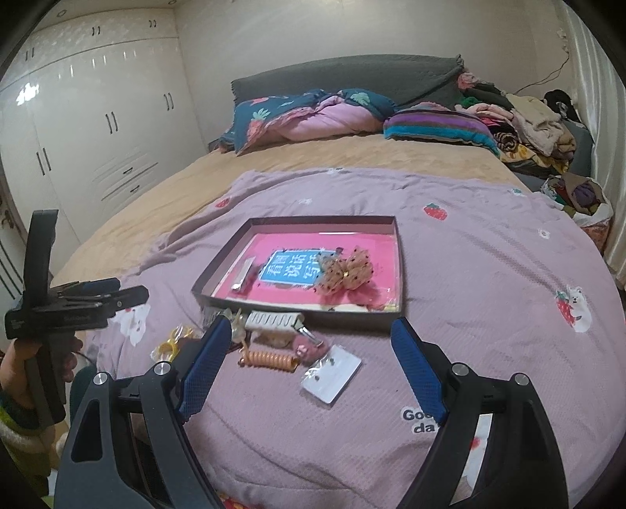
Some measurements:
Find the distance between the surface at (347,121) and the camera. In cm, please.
Roughly 119.3 cm.
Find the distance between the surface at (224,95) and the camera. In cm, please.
Roughly 214.0 cm.
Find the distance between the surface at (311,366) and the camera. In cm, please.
Roughly 25.2 cm.
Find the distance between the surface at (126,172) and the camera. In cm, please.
Roughly 169.8 cm.
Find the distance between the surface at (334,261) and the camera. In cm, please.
Roughly 36.3 cm.
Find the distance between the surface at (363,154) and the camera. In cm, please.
Roughly 89.8 cm.
